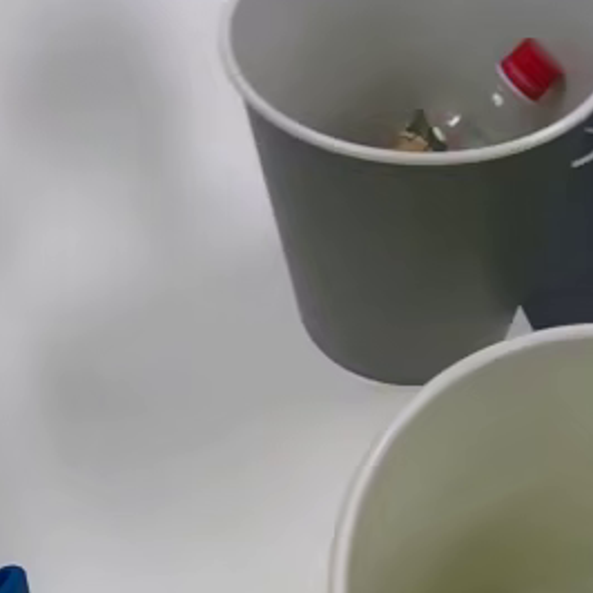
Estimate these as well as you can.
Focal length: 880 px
Operator: Using the large gray paper-cup bin at (326,52) as the anchor, say whether the red cap at (527,67) is right or left of it in the image.
[1] left
[2] right
Robot: 2
Operator: Can you tell me if the red cap at (527,67) is narrow enough for a gripper that opens to 1.7 centimeters?
[1] Yes
[2] No
Robot: 2
